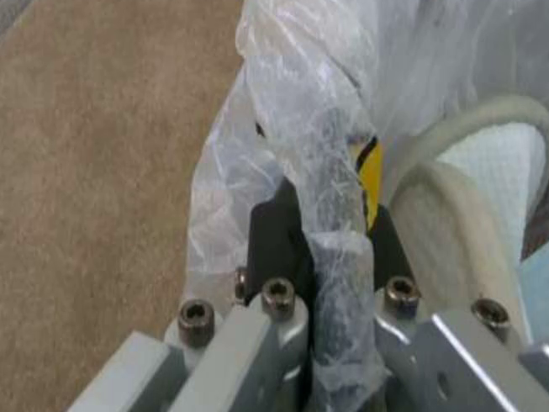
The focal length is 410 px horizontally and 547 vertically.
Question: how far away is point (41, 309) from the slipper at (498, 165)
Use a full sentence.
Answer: The distance from the slipper at (498, 165) to point (41, 309) is 0.422 m.

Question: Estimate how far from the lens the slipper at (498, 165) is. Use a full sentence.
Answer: The slipper at (498, 165) appears at a camera distance of 0.163 m.

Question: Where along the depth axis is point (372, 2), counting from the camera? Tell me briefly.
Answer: The picture puts point (372, 2) at a depth of 0.116 m.

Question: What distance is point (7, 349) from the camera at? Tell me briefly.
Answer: Point (7, 349) lies at roughly 0.389 m from the camera.

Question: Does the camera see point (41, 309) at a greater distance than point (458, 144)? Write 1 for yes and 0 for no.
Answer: 1

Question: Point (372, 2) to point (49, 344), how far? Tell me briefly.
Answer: The Euclidean distance from point (372, 2) to point (49, 344) measures 0.402 m.

